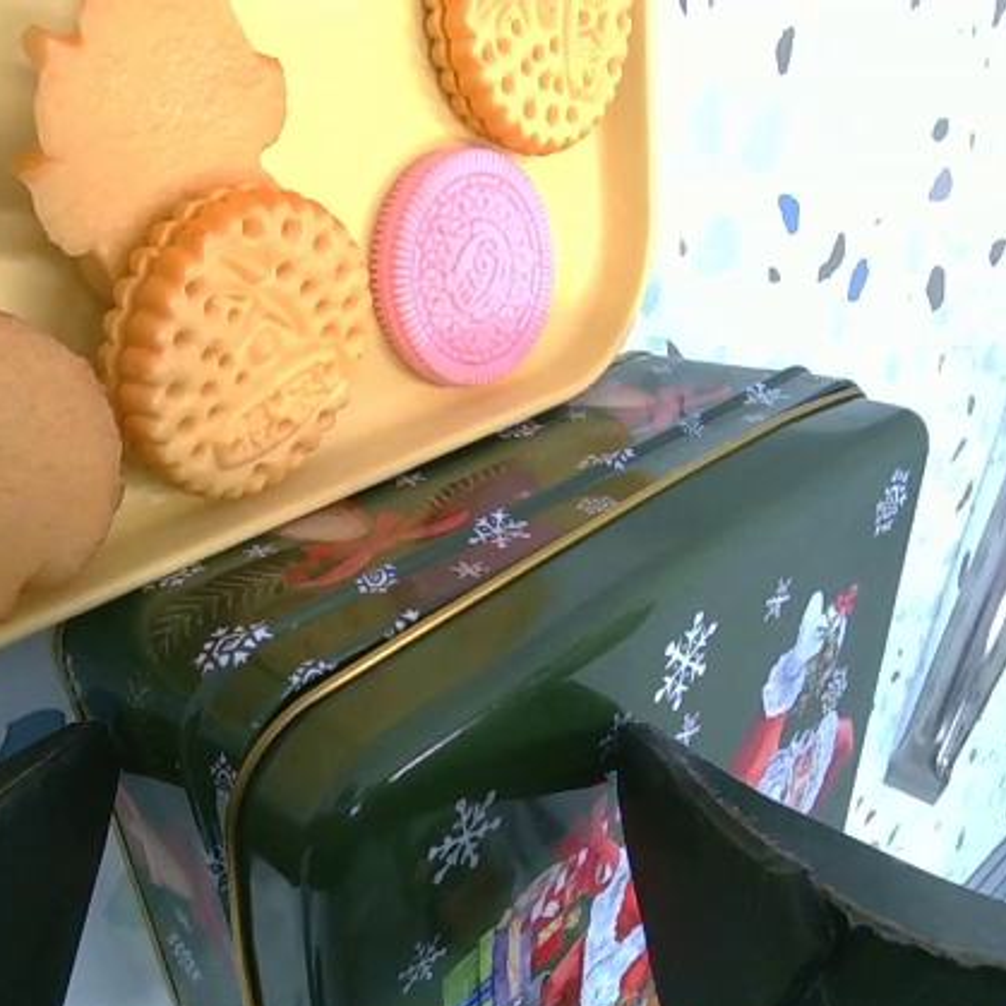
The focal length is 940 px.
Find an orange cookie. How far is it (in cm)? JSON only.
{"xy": [238, 322], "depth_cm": 13.1}
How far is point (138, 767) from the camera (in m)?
0.136
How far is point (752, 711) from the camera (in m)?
0.178
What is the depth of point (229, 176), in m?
0.129
